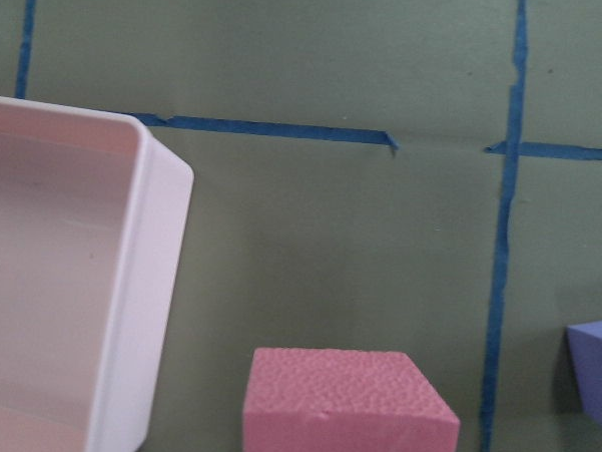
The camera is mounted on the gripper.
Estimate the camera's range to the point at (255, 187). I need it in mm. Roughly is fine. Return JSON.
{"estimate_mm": 360}

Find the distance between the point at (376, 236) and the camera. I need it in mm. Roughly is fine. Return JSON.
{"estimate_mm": 345}

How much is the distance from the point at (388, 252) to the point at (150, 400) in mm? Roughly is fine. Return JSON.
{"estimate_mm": 214}

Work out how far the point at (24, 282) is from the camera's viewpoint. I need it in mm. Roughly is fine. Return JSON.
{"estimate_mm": 381}

